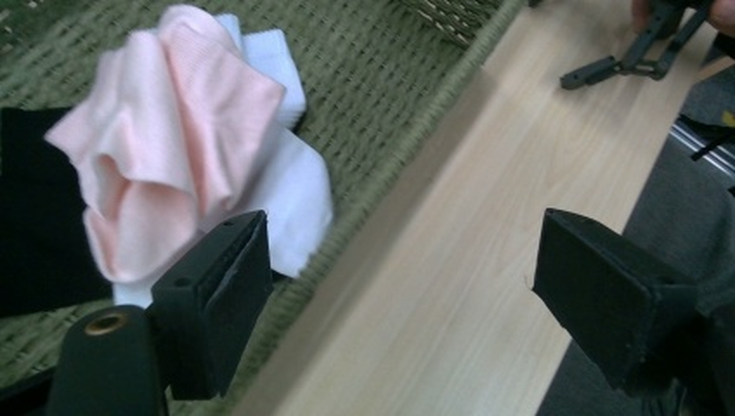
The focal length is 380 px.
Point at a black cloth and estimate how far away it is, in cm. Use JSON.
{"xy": [33, 215], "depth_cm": 19.7}
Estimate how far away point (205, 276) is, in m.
0.067
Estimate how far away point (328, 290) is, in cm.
24.4
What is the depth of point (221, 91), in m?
0.204
